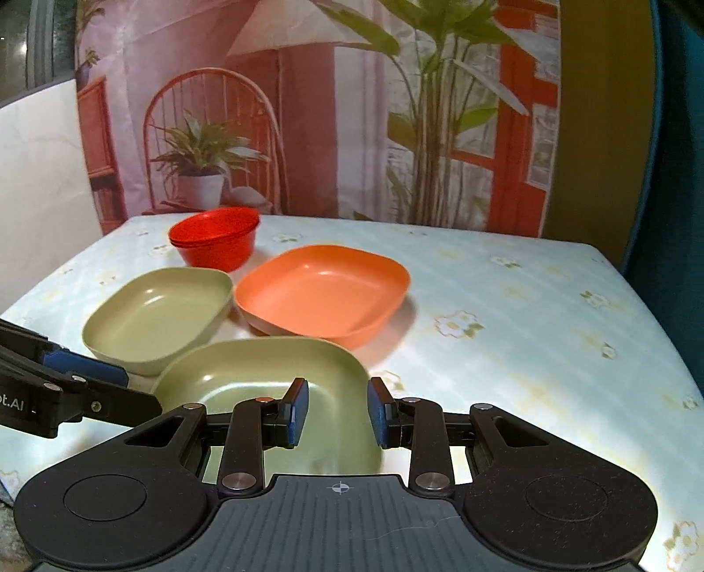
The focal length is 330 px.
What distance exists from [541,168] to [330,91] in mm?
390

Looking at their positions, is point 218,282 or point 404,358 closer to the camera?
point 404,358

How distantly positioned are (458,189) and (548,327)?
0.33m

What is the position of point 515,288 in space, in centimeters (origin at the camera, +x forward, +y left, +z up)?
(33.7, -20.1, 2.1)

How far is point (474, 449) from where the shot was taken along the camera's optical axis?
0.08 meters

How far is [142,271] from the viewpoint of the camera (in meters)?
0.41

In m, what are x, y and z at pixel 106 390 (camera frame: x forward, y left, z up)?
(0.140, 0.124, -0.044)

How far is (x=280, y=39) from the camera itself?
448 mm

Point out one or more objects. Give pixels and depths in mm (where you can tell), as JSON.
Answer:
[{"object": "white panel", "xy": [40, 198]}, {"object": "printed backdrop", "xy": [308, 132], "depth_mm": 548}, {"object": "pale blue flowered cloth", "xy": [506, 308], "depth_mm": 306}, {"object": "orange square plate", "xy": [321, 291], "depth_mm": 335}]

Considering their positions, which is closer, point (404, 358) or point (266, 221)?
point (404, 358)

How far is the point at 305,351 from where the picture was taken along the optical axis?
20.3 cm

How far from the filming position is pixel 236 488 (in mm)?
54

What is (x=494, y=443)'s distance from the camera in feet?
0.22

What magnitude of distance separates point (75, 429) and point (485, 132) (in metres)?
0.65

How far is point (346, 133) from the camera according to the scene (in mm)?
532

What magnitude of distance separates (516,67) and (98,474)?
0.63 m

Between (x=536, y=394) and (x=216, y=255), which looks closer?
(x=536, y=394)

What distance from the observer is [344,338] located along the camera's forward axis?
231mm
